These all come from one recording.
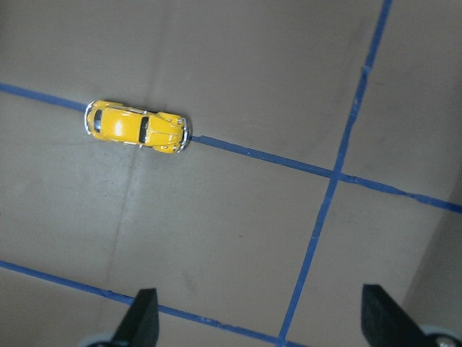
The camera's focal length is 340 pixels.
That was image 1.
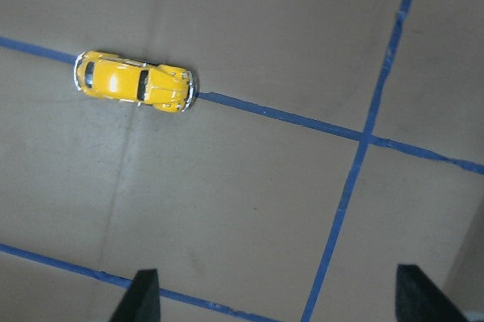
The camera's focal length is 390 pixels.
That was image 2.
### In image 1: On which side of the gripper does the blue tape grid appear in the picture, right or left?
right

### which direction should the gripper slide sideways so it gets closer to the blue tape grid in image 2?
right

